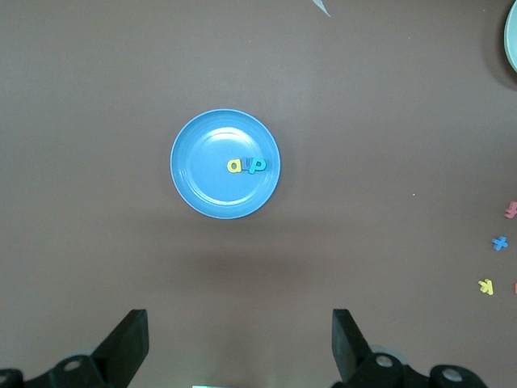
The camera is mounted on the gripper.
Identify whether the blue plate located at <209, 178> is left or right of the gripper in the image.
Left

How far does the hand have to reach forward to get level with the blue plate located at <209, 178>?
About 42.5 centimeters

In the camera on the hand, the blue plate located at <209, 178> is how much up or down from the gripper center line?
Up 6.1 centimeters

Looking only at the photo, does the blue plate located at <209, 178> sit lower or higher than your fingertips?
Higher

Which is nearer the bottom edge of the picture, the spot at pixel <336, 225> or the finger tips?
The finger tips

